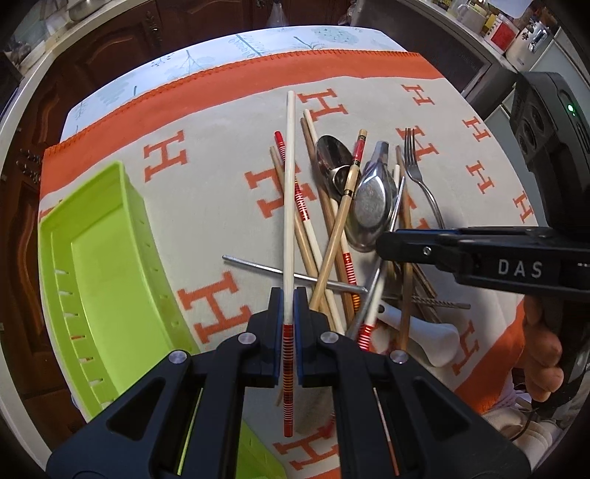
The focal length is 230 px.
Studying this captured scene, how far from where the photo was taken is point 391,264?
0.171m

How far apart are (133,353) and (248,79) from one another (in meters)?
0.306

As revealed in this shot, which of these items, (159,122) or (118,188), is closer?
(118,188)

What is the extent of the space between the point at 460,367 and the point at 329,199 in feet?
0.722

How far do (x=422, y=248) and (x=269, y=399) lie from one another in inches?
5.96

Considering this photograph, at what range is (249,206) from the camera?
0.589ft

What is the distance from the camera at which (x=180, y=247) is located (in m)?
0.165

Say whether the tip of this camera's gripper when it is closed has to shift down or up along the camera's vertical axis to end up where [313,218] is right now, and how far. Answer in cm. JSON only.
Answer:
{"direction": "up", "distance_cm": 4.5}

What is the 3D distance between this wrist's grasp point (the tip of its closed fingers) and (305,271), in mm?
40

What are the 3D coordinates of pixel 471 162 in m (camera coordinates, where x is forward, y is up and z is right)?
(0.225, 0.094, 0.249)

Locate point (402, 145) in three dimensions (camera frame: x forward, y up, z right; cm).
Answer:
(21.4, 9.4, 12.4)

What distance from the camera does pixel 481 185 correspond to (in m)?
0.215

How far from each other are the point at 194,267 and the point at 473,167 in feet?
1.138

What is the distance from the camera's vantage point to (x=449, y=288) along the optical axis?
0.172 meters

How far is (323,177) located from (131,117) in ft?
0.779

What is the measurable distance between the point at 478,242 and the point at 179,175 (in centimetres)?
21.5

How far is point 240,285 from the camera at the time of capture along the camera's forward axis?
0.161m

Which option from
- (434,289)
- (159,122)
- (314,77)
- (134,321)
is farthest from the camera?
(314,77)

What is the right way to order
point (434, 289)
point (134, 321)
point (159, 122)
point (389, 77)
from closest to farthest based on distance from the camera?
1. point (134, 321)
2. point (434, 289)
3. point (159, 122)
4. point (389, 77)

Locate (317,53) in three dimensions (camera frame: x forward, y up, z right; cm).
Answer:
(25.6, 26.1, 4.2)

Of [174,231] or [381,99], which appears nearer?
[174,231]

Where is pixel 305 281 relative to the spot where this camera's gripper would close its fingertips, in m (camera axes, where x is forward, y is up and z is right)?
(0.030, -0.001, 0.012)

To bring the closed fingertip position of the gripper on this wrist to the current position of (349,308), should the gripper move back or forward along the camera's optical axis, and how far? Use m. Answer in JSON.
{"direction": "forward", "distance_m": 0.028}

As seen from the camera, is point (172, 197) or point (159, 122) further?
point (159, 122)

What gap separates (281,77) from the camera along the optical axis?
0.752ft

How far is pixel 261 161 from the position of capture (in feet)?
0.629

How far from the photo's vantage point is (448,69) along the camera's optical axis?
443mm
